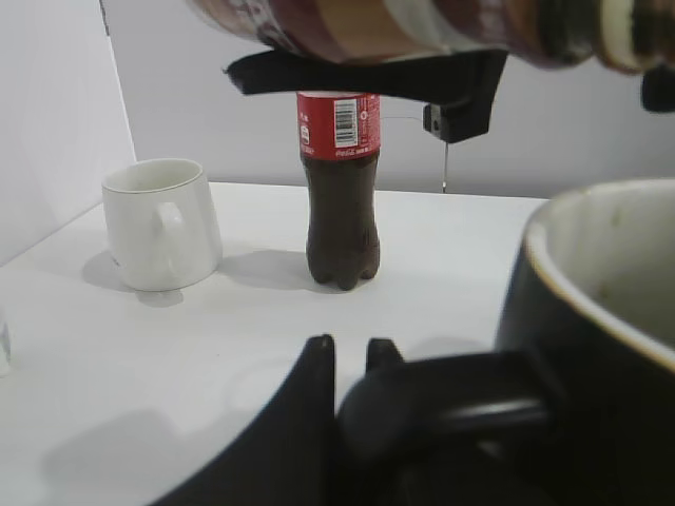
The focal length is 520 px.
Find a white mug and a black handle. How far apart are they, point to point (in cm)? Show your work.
White mug: at (161, 224), depth: about 40.1 cm
Black handle: at (443, 405), depth: about 6.8 cm
Offset across the image: about 15.3 cm
Depth offset = 40.1 - 6.8 = 33.3 cm
Total distance = sqrt(offset across the image^2 + depth offset^2) = sqrt(15.3^2 + 33.3^2) = 36.6 cm
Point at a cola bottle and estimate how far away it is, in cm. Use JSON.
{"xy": [343, 190], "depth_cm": 39.4}
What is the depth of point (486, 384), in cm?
7.0
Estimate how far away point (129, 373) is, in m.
0.347
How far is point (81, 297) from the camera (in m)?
0.432
